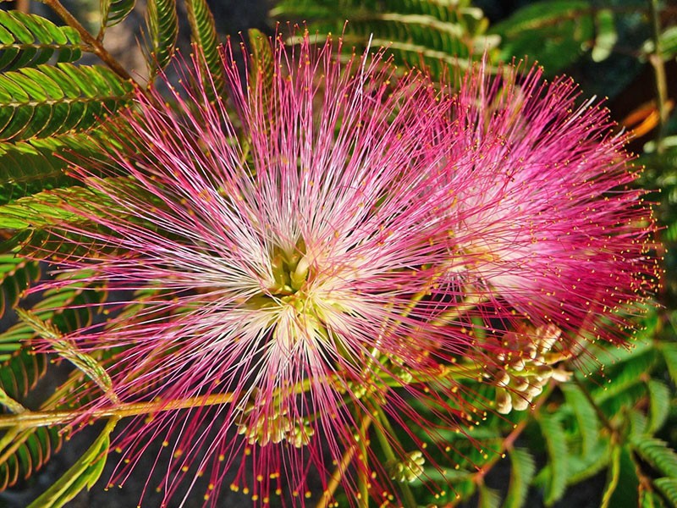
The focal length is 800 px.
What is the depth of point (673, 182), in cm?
13.0
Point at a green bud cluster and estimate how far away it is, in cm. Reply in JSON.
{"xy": [526, 368], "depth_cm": 9.9}
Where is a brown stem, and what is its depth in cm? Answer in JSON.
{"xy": [512, 437], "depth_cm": 12.5}
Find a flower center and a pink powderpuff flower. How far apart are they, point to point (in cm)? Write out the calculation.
Flower center: at (289, 270), depth ≈ 10.8 cm
Pink powderpuff flower: at (546, 203), depth ≈ 10.6 cm
Offset in the image plane ≈ 3.5 cm
Depth offset = 10.8 - 10.6 = 0.2 cm
Straight-line distance = sqrt(offset in the image plane^2 + depth offset^2) = sqrt(3.5^2 + 0.2^2) = 3.5 cm
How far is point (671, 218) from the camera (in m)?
0.13
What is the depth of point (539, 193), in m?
0.11
